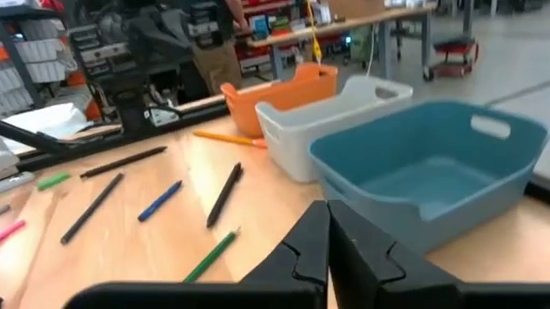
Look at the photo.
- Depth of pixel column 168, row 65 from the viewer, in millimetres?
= 395
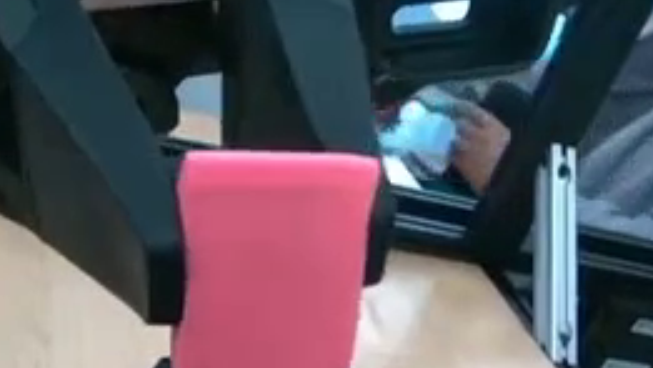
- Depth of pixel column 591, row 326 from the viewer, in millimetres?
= 695
